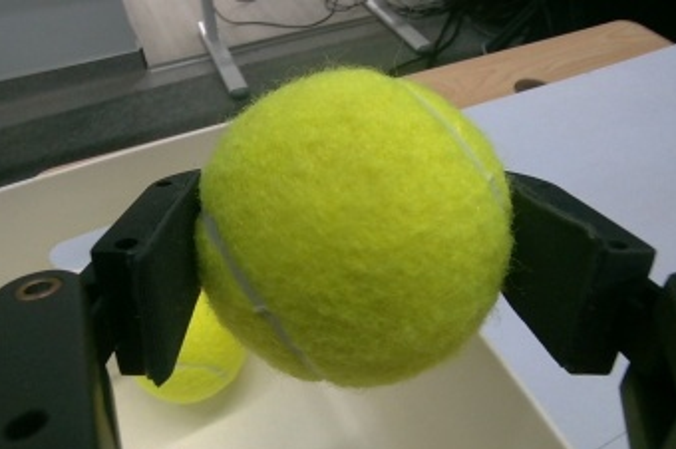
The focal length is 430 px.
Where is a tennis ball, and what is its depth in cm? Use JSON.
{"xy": [352, 239], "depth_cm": 7.9}
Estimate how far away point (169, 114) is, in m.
1.494
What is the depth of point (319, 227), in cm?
8.0
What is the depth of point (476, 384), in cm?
14.8
